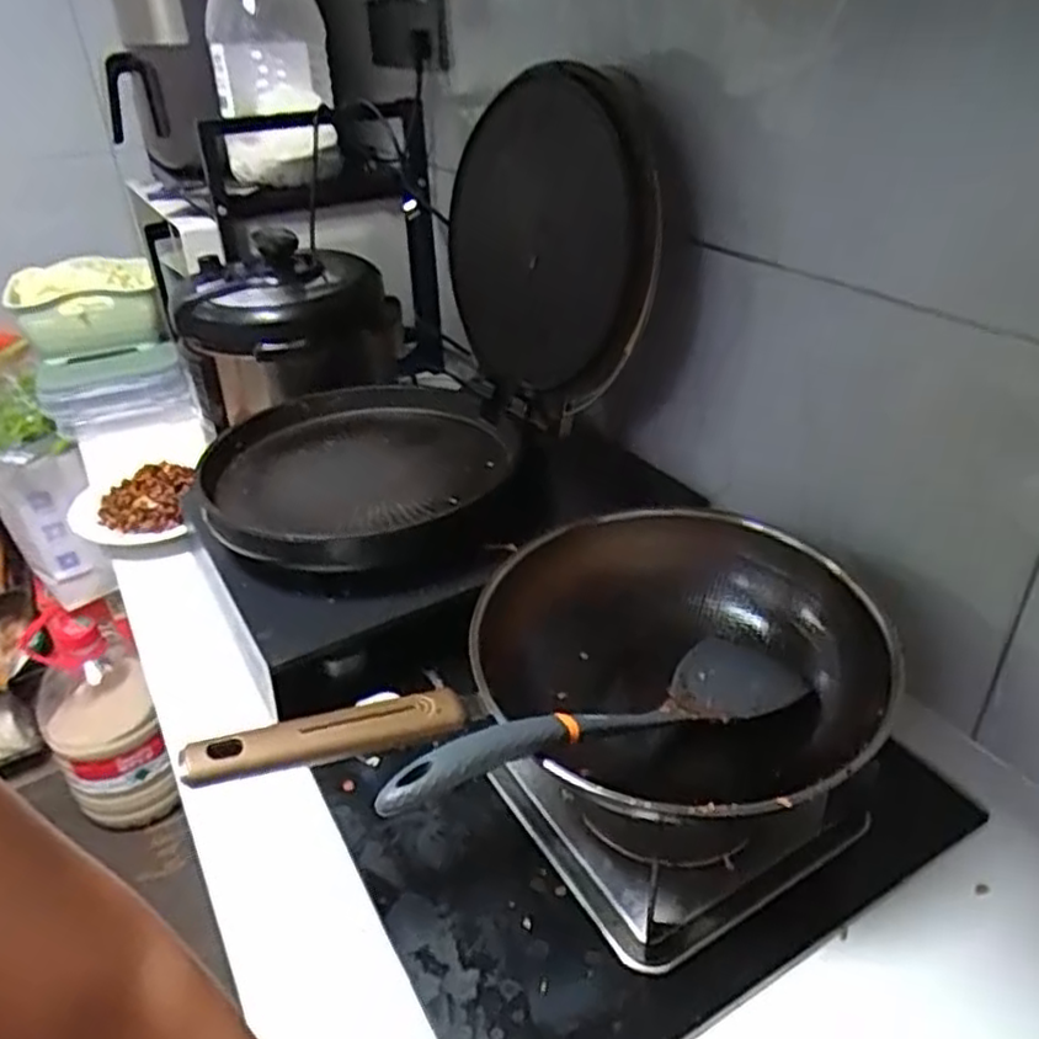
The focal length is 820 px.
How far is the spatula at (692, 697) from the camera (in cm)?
57.5
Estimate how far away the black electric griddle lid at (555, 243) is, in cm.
88.8
